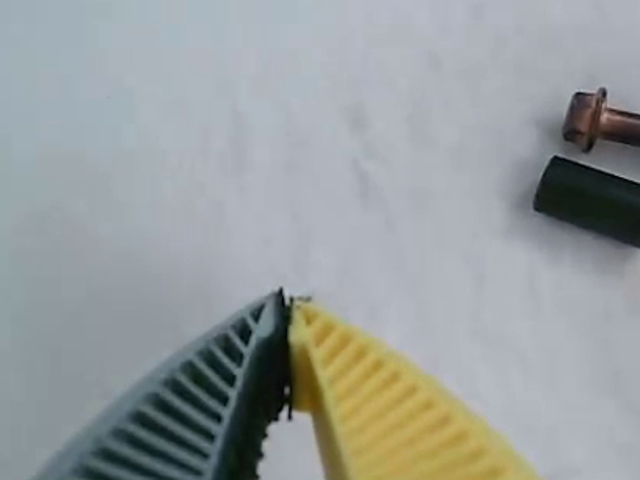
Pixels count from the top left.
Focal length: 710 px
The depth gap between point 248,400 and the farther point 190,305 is 13.4 cm.
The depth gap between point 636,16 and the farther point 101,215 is 4.0 cm.
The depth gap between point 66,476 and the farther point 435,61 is 15.6 cm.
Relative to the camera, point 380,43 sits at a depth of 25.5 cm.
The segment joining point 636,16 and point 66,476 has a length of 21.9 cm.
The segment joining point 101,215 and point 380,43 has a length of 12.2 cm.
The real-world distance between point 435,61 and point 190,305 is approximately 11.9 cm.
